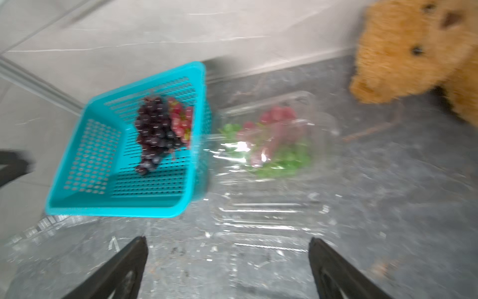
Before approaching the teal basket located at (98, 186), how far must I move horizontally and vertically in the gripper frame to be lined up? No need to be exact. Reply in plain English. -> Go 0.32 m left and 0.17 m down.
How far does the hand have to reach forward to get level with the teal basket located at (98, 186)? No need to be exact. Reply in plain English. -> 0.26 m ahead.
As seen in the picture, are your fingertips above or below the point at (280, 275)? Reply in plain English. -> In the picture, the fingertips are above the point at (280, 275).
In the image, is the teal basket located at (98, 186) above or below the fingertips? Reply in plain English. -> The teal basket located at (98, 186) appears above the fingertips in the image.
